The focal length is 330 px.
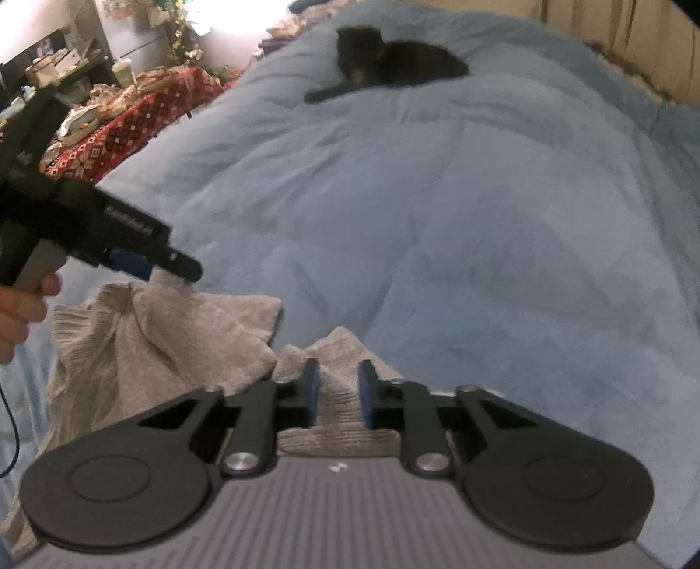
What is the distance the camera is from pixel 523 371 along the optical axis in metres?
0.179

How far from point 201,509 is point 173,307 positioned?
7.54 inches

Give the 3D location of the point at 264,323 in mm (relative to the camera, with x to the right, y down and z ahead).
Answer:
(-58, 22, 238)

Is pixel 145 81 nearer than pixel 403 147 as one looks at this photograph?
No

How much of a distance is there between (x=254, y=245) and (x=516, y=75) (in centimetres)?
66.4

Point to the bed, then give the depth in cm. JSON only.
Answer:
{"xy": [437, 218], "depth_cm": 28.5}

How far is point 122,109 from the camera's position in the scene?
35.24 inches

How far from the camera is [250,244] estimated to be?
0.305m

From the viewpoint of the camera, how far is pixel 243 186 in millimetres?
382

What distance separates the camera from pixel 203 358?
7.57 inches

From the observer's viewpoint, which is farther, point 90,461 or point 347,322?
point 347,322

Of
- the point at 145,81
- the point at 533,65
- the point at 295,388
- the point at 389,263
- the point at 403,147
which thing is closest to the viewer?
the point at 295,388

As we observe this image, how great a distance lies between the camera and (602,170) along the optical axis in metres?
0.325

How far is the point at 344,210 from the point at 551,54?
0.926m

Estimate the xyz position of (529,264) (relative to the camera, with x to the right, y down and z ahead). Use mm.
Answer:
(146, -23, 231)

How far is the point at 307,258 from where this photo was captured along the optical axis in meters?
0.279

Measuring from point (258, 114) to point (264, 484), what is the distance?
617 millimetres

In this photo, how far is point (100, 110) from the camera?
850 millimetres
